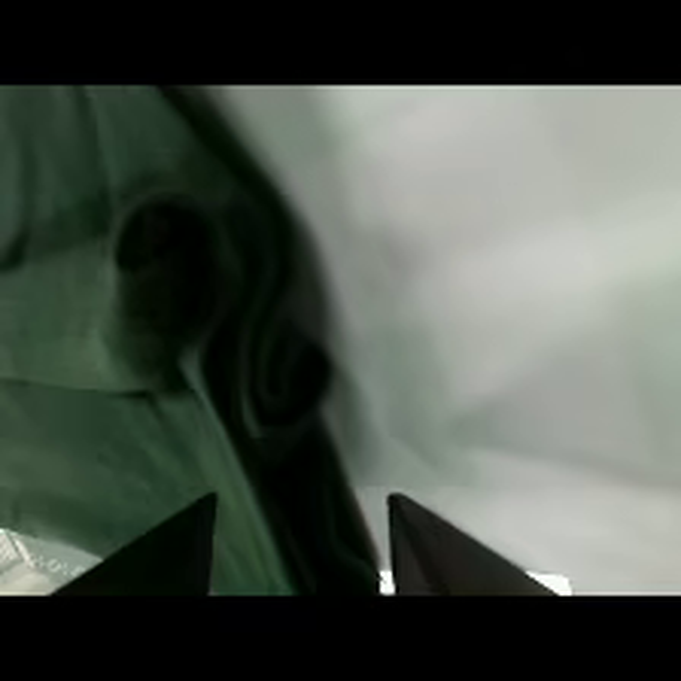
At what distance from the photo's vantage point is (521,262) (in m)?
0.144

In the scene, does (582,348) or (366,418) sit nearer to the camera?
(582,348)

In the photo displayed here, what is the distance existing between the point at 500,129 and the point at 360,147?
0.113 feet

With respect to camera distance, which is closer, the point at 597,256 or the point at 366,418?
the point at 597,256

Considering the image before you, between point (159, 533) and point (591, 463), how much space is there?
0.099 m

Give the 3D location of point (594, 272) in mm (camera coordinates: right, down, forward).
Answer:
(58, -21, 135)

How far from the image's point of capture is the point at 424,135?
147 millimetres

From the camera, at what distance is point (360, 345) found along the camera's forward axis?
0.608 ft

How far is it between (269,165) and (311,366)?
56mm

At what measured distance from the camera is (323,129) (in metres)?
0.163

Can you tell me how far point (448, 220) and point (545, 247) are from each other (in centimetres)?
2.2

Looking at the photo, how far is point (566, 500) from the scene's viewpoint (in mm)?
161

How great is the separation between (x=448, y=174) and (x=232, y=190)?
0.060 metres

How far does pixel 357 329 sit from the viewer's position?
0.184m

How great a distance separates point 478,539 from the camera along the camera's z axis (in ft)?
0.613

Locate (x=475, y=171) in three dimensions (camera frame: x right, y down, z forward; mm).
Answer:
(37, -42, 142)

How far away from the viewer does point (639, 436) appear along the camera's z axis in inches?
5.65

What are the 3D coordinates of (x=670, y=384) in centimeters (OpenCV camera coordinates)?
(7.2, 0.1, 13.5)

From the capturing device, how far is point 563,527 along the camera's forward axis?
16.5cm

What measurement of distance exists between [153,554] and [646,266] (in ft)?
0.369
